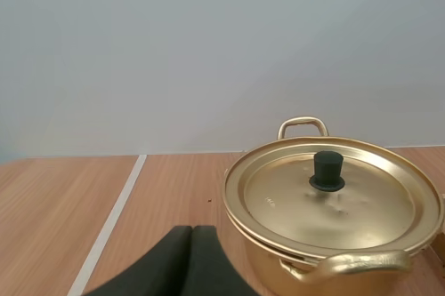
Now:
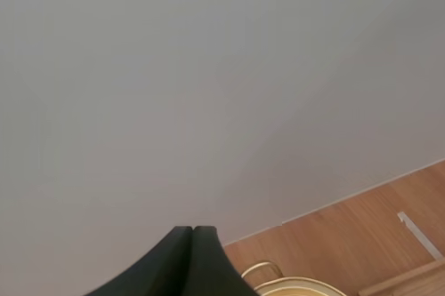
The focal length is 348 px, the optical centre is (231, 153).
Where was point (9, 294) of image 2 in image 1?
[56, 106]
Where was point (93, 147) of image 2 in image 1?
out of view
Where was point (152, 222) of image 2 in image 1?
[209, 72]
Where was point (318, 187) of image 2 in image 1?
[389, 109]
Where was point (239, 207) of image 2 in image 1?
[299, 97]
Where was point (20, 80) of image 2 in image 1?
out of view
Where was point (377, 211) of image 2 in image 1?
out of view
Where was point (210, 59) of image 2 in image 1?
out of view
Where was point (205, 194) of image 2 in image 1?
[270, 57]
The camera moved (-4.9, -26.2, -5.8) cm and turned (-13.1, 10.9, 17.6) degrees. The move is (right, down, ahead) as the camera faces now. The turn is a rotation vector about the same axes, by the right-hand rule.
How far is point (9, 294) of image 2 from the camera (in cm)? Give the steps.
Same point in image 1: (56, 106)
Lens distortion: small
Corrected for the turn = (56, 106) rotated by (13.1, -10.9, -17.6) degrees = (-68, 88)
Parallax in y = 88 - 294 = -206 px
Pixels from centre = 88 - 153 = -65 px
Depth = (focal length * move down - pixels from centre * move ahead) / parallax = (348 * (-26.2) - (-65) * (-5.8)) / (-206) = (-9117.6 - 377) / (-206) = -9494.6 / (-206) = 46.1 cm
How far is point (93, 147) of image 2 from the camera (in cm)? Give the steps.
Same point in image 1: out of view, so can't triangulate
Estimated depth ≈ 34.3 cm
